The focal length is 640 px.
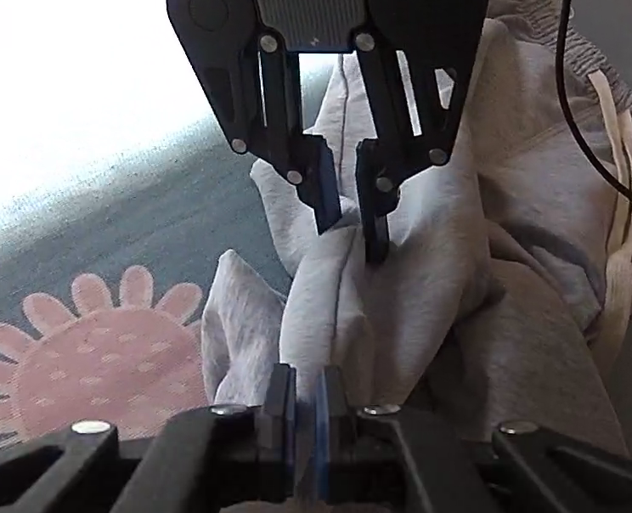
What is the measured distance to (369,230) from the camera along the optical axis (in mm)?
264

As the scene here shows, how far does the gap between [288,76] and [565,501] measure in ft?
0.649

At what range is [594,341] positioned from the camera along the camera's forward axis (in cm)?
29.3

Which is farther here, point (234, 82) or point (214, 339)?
point (214, 339)

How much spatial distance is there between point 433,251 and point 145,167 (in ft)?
0.626

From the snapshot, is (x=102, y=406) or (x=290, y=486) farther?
(x=102, y=406)

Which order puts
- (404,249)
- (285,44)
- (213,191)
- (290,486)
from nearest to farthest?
(290,486) → (285,44) → (404,249) → (213,191)

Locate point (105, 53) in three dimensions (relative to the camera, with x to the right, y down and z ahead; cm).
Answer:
(-14.7, -14.0, 41.2)

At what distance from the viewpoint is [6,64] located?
0.383m

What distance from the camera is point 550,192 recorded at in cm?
35.1

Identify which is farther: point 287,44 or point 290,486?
point 287,44

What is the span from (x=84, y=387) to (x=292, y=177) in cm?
13.8

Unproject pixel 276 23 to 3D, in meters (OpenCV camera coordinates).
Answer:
(-0.014, -0.085, 0.221)

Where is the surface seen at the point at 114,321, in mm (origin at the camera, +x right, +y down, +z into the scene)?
(-100, 33, 306)

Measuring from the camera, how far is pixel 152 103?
1.299 feet

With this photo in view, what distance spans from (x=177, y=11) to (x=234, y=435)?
0.179m

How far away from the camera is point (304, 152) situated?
25.9 cm

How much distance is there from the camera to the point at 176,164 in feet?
1.221

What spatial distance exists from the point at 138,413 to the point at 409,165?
165 mm

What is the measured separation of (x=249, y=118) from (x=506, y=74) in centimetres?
30.2

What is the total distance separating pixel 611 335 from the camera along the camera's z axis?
294mm

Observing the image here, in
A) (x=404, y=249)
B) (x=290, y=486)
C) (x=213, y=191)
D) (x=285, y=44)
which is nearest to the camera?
(x=290, y=486)

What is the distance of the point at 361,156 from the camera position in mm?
247
